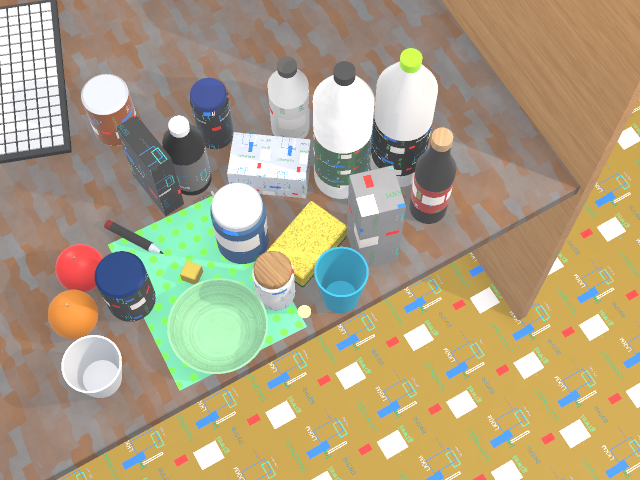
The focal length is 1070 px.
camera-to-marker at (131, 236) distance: 1.68m
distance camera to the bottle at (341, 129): 1.51m
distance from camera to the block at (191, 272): 1.64m
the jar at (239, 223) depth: 1.55m
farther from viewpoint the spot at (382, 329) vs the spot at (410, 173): the spot at (382, 329)
